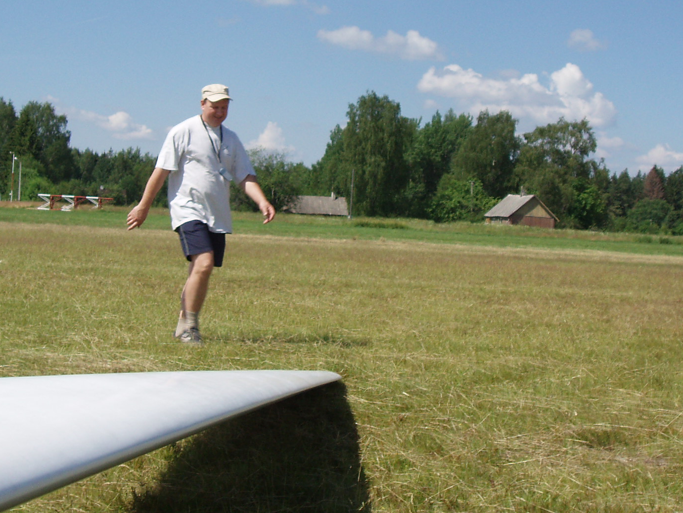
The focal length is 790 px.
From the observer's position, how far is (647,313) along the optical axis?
9408 millimetres

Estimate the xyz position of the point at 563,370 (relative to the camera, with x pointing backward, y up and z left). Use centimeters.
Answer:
(-541, -75, -146)

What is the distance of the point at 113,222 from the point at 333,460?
3450 centimetres

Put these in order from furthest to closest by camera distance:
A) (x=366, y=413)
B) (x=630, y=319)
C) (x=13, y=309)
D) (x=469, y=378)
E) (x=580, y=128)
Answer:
(x=580, y=128) → (x=630, y=319) → (x=13, y=309) → (x=469, y=378) → (x=366, y=413)

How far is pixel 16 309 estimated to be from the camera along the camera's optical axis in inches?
267

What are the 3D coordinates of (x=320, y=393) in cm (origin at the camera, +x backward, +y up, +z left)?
(-413, -71, 12)

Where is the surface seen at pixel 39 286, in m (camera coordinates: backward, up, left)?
(-8.47, -0.34, 3.35)

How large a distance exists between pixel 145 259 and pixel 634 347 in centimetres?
930

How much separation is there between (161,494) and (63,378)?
2.48ft

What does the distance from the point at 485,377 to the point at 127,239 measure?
17030mm

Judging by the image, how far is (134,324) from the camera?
6340 mm

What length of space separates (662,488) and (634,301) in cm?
813

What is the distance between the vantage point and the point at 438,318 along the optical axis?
768 centimetres

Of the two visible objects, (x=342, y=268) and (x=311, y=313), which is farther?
(x=342, y=268)

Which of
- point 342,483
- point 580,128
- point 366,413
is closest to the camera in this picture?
point 342,483

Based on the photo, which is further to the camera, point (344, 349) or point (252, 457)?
point (344, 349)

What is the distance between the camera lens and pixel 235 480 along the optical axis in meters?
2.92

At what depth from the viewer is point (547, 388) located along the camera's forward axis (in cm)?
480

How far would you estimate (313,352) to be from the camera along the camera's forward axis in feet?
18.1

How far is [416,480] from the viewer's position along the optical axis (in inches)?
120

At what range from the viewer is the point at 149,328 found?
620 cm

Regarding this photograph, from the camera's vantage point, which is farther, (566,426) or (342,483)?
(566,426)

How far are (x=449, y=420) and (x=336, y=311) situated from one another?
414 centimetres
